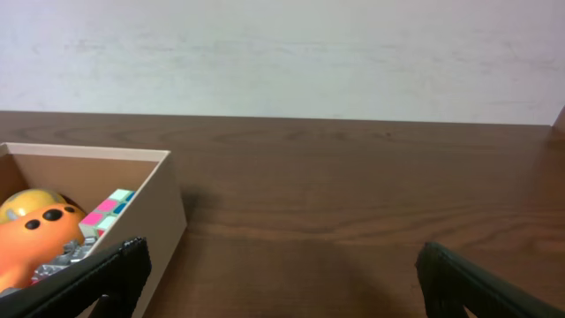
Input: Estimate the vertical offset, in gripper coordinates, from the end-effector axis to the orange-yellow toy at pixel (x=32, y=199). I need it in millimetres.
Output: 89 mm down.
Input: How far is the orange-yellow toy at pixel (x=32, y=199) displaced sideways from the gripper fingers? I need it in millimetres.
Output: 257 mm left.
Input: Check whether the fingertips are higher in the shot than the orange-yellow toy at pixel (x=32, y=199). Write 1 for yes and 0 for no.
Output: 0.
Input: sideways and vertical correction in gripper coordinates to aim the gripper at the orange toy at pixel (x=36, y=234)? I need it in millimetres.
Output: 209 mm left and 89 mm down.
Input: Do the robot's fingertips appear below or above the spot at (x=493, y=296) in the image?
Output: Above.
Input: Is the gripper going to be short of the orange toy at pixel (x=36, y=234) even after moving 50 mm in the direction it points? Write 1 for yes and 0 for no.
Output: 1
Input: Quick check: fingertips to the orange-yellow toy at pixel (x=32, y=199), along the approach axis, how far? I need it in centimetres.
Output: Approximately 17.5 cm.
